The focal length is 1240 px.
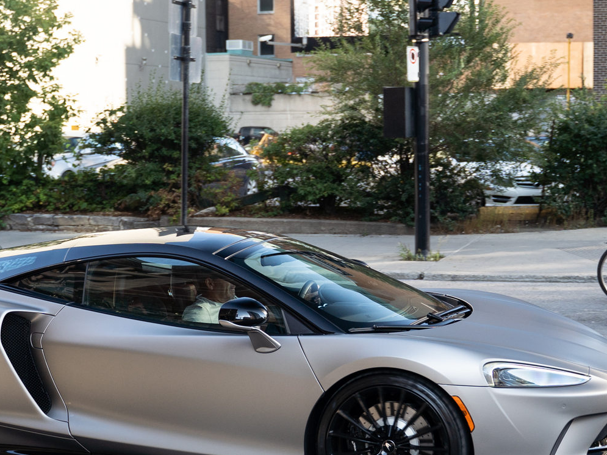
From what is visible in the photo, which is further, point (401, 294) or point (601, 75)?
point (601, 75)

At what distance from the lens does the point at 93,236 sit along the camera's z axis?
6650 mm

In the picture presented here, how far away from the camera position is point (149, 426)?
19.0 ft

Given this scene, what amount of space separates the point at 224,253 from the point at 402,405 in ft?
3.94

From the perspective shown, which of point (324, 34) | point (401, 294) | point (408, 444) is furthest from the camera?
point (324, 34)

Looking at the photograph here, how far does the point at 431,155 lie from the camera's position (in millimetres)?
20700

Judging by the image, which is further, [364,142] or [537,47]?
[537,47]

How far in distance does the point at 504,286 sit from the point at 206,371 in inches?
368

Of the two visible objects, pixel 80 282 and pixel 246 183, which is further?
pixel 246 183

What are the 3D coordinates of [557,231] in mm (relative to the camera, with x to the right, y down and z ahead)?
(4192, 65, 20313)

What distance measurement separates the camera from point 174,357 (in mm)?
5721

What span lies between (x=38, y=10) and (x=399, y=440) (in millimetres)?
17154

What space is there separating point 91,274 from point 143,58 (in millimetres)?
54893

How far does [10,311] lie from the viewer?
6.03 m

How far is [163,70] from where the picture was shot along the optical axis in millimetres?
62557

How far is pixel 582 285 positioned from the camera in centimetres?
1448

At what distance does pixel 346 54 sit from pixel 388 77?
31.5 inches

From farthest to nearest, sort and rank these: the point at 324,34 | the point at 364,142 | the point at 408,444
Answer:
the point at 324,34
the point at 364,142
the point at 408,444

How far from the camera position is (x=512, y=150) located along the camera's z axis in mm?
20465

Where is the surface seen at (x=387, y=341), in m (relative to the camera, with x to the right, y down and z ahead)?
(0.37, 0.50, 5.45)

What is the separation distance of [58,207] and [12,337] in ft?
53.0

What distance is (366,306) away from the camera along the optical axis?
5.94 meters

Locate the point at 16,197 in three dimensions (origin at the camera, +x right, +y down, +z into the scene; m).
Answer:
(-5.05, -0.52, 21.94)
